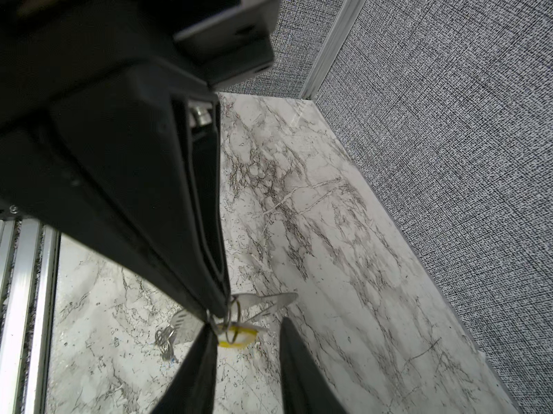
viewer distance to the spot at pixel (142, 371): 29 centimetres
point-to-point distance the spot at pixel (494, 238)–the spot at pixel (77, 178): 68 centimetres
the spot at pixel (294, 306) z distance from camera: 42 centimetres
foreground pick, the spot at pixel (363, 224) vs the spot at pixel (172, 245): The spot at pixel (172, 245)
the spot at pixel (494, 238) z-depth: 52 centimetres
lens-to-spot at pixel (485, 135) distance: 51 centimetres
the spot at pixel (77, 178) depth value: 4 centimetres
